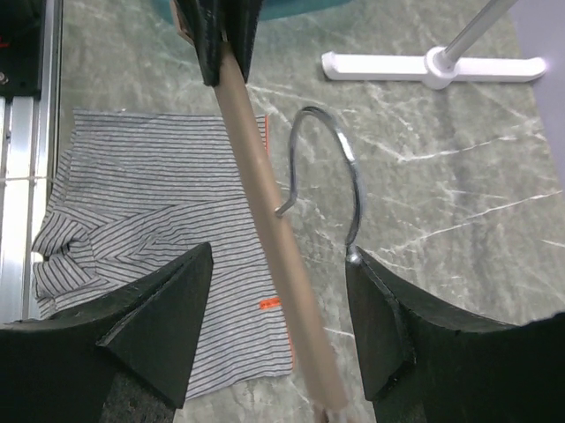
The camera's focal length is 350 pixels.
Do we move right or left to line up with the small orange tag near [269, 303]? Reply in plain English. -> My answer: left.
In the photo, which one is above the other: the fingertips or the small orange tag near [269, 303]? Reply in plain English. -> The fingertips appear above the small orange tag near [269, 303] in the photo.
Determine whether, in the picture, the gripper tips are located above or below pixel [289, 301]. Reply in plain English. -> The gripper tips appear above pixel [289, 301] in the picture.
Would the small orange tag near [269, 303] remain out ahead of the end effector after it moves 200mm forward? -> no
